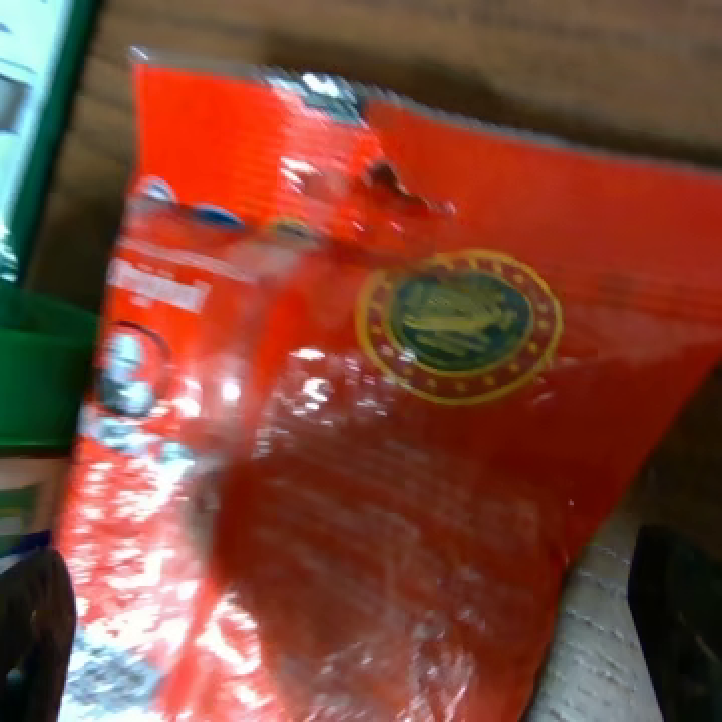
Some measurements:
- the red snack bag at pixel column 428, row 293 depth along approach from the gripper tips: 2.2 cm
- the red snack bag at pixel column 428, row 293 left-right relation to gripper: right
